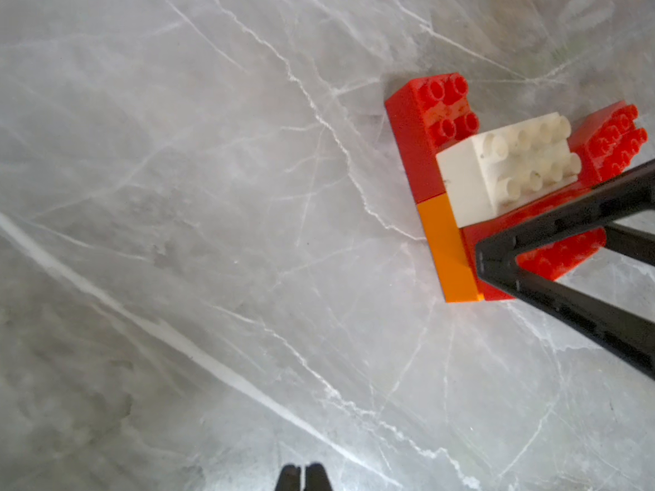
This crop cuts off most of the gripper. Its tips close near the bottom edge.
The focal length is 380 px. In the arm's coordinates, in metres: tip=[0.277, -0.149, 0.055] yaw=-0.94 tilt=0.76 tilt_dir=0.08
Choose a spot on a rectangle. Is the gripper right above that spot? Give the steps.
Rectangle: at (503, 171)
Where the gripper would land: (245, 445)
Error right in the picture ≈ 0.094 m
Error up in the picture ≈ 0.098 m
Picture right, in the arm's axes = (cos(yaw), sin(yaw)) = (cos(-0.94), sin(-0.94)) = (0.590, -0.808)
Picture up, in the arm's axes = (-sin(yaw), cos(yaw)) = (0.808, 0.590)
Move = error right × picture right + error up × picture up = 0.094 × (0.590, -0.808) + 0.098 × (0.808, 0.590) = (0.135, -0.018) m
New position = tip + move = (0.277, -0.149) + (0.135, -0.018) = (0.412, -0.167) m
Distance to move = √(0.135² + (-0.018)²) = 0.136 m
Lined up (within 0.02 m)? 0.136 ≥ 0.02, so no
